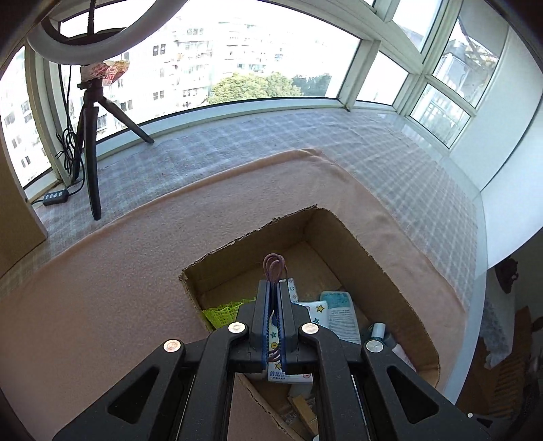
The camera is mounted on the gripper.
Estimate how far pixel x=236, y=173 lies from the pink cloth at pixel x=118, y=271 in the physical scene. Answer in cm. 22.9 cm
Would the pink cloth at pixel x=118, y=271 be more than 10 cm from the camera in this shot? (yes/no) yes
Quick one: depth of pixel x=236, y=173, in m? 0.327 m
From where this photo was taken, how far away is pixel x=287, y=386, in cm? 17.0 cm
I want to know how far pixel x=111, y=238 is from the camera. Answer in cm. 21.6 cm
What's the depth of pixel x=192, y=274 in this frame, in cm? 17.0 cm
